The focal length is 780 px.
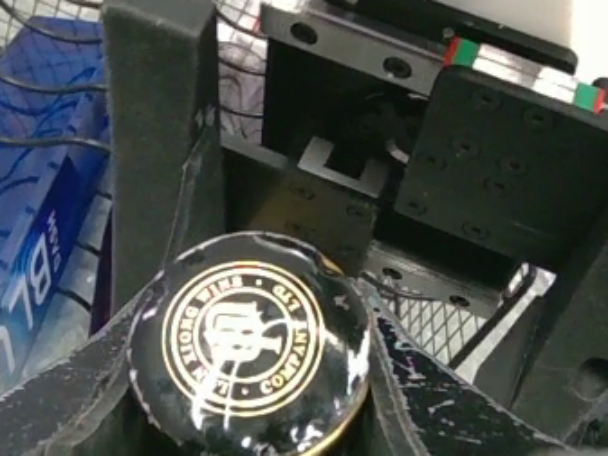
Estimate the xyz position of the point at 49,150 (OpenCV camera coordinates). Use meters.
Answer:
(-0.118, -0.036, 0.359)

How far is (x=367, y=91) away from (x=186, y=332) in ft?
0.31

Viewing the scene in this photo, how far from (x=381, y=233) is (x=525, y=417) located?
0.209ft

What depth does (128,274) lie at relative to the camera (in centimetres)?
18.1

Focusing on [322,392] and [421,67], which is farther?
[421,67]

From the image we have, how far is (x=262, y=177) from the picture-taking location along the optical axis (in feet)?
0.63

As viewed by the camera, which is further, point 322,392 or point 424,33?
point 424,33

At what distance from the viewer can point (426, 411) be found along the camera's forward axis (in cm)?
8.9

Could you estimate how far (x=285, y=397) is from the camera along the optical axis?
9.1 cm

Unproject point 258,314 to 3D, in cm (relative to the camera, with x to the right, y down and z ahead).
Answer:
(-0.6, 1.1, 9.7)

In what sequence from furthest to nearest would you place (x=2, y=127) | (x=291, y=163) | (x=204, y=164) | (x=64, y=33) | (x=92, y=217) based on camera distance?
(x=64, y=33) → (x=92, y=217) → (x=2, y=127) → (x=291, y=163) → (x=204, y=164)

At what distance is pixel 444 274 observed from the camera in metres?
0.21

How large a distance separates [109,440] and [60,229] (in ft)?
0.97

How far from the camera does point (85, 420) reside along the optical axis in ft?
0.27

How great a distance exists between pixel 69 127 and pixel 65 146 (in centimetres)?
1.7

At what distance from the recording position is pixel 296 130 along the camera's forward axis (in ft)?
0.62

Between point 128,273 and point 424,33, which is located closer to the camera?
point 424,33

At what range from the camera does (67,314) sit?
37.3 cm

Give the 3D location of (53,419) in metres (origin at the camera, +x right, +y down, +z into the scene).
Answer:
(-0.027, 0.020, 0.083)

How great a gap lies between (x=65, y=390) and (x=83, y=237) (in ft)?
1.03

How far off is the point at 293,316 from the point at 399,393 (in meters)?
0.02

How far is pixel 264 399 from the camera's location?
0.297 feet

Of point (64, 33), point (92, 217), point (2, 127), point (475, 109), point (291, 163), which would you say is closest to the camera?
point (475, 109)
